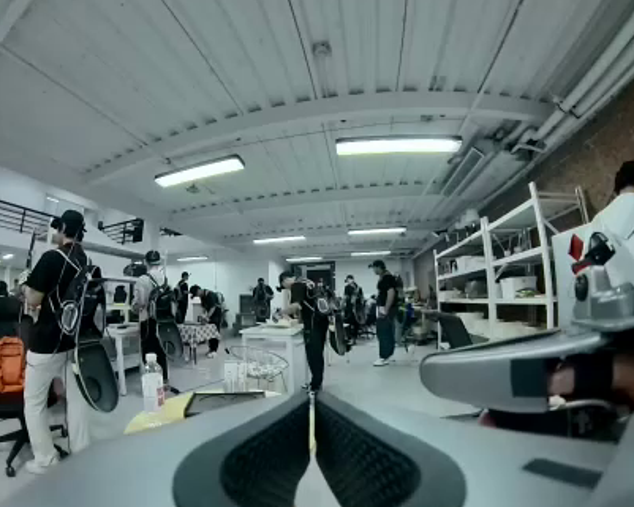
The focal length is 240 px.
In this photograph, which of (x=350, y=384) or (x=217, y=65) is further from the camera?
(x=350, y=384)

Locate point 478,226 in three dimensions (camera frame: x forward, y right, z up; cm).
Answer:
(316.3, 237.8, 43.8)

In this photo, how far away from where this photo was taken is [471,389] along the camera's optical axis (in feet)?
0.336

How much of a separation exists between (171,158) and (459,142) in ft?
10.526

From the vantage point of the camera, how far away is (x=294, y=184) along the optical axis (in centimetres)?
375.1

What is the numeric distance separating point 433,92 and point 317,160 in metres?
1.674

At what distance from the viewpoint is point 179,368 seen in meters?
3.189

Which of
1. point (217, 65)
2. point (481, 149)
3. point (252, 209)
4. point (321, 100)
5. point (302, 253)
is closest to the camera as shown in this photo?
point (217, 65)

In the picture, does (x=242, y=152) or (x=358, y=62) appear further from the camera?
(x=242, y=152)

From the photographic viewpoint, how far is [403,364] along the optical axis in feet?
11.525

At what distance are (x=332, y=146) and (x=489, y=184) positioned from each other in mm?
2339

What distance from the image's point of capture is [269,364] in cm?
210.1

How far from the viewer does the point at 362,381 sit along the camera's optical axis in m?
2.860

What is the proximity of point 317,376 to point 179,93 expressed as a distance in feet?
10.589

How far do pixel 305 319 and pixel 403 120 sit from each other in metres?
2.432

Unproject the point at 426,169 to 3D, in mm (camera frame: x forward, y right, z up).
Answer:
(3364, 1631, 1284)

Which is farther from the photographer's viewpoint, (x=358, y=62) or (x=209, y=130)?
(x=209, y=130)

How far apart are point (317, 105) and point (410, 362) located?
3887mm

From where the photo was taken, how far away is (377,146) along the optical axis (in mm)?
2197

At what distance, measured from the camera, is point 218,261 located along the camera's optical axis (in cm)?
513.9

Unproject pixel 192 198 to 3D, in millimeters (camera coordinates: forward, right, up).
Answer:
(3929, -2200, 1015)

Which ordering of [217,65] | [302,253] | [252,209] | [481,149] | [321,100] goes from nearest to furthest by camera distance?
[217,65], [321,100], [481,149], [252,209], [302,253]

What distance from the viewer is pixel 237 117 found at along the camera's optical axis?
2.190 m
